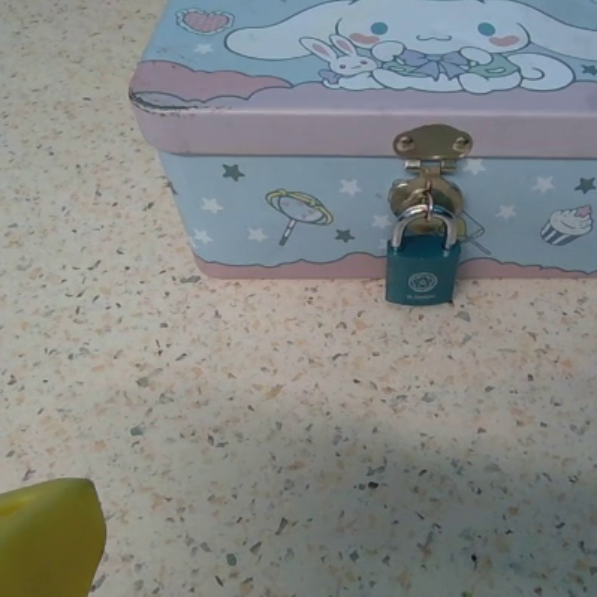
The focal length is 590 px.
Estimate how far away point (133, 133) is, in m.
0.273
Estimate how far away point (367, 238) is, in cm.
20.3
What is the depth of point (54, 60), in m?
0.312
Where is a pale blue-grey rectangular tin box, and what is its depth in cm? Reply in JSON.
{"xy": [305, 45], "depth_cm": 18.1}
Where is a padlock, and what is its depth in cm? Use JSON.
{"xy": [421, 261], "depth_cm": 19.4}
